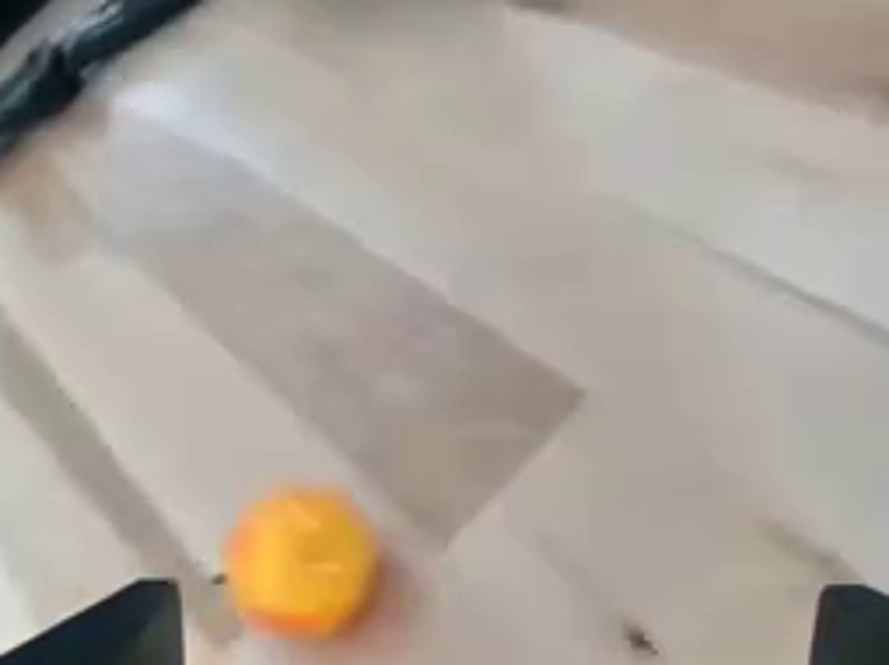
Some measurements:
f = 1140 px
Input: How wide is the orange ball at <302, 547>, so I know how far to open the claw?
1) 1.2 inches
2) 1.8 inches
Output: 1) 1.2 inches
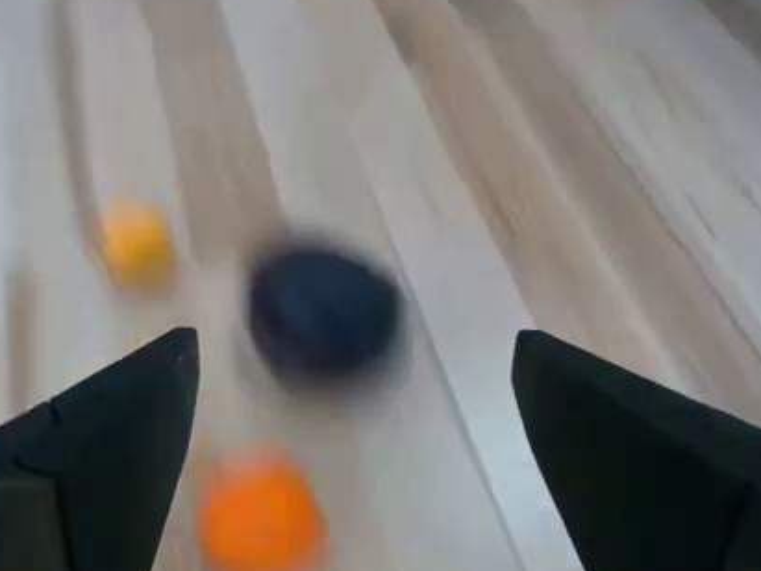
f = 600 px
Input: How wide is the wrinkled dark purple ball at <323, 303>, so I know how far to open the claw?
1) 1.1 inches
2) 4.1 inches
3) 2.1 inches
Output: 3) 2.1 inches
